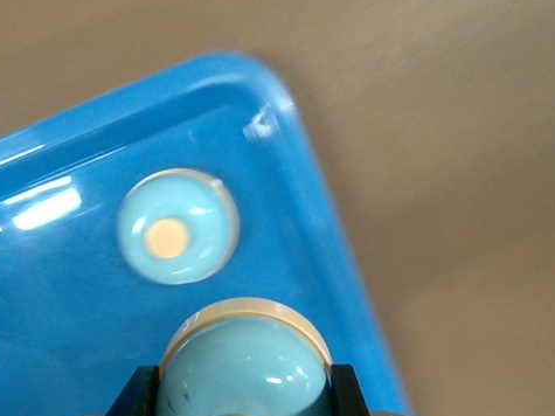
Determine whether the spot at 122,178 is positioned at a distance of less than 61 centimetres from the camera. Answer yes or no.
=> Yes
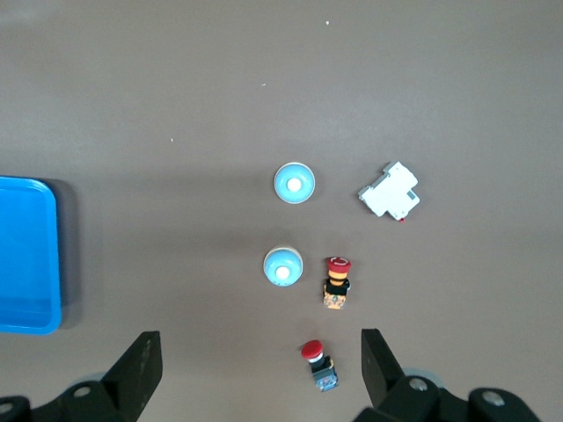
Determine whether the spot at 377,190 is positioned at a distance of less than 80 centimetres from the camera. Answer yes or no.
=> Yes
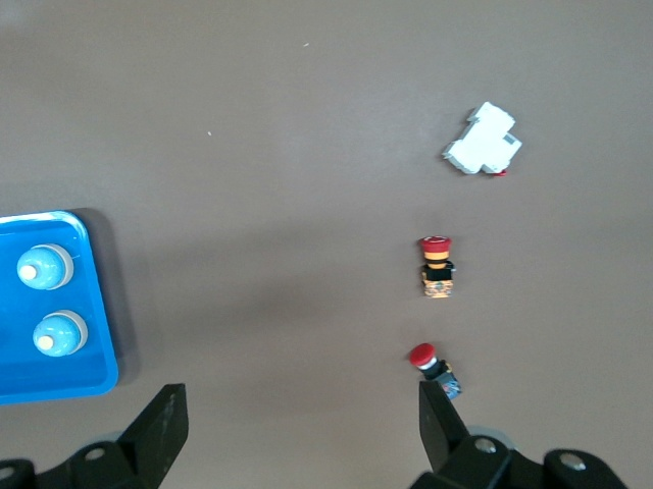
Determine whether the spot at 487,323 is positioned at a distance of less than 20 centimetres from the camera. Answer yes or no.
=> No
